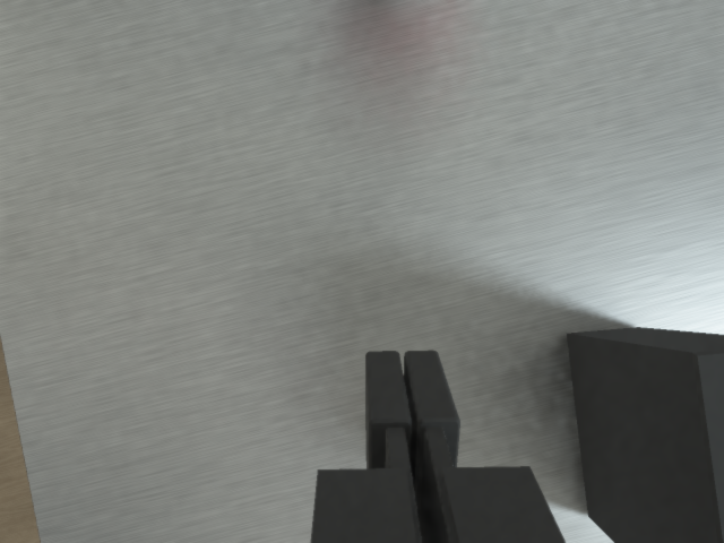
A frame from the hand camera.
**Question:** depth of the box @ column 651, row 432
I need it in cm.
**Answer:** Roughly 14.4 cm

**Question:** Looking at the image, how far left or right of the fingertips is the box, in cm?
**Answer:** Right: 7.9 cm

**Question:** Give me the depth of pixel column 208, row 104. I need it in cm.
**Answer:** Roughly 21.4 cm

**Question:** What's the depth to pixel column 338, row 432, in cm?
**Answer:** Roughly 20.2 cm

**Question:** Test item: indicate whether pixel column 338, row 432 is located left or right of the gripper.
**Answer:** Left

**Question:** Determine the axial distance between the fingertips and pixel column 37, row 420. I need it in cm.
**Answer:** Roughly 8.1 cm

